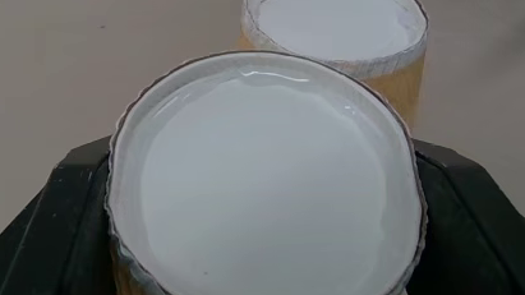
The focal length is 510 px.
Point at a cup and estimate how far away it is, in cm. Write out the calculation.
Location: (267, 207)
Edge pixels: (114, 240), (424, 229)
Apparent size = √((424 − 114)² + (240 − 229)²) = 310 px
True size ≈ 4.5 cm
Depth = focal length × true size ÷ apparent size = 510 × 4.5 ÷ 310 = 7.4 cm
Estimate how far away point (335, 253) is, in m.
0.073
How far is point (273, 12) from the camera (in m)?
0.151
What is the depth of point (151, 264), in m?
0.069
